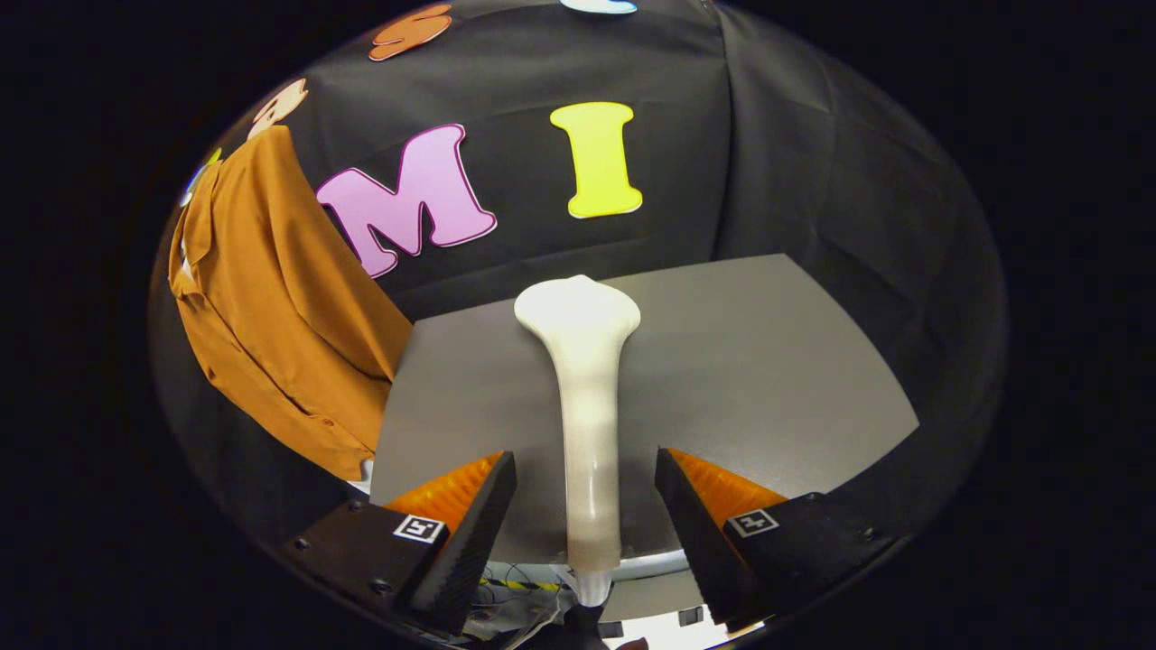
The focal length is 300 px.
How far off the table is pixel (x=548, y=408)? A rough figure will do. 0 inches
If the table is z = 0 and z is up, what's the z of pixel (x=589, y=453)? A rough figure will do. 1 inch
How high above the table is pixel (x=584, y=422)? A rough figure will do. 1 inch
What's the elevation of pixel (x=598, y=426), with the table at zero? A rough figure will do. 1 inch
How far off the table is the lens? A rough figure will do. 8 inches
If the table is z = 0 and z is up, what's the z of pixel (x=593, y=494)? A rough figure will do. 1 inch
